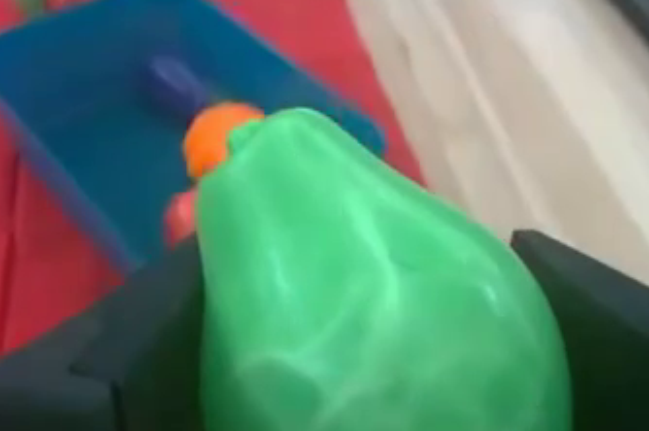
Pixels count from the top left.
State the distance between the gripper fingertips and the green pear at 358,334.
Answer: approximately 3.2 cm
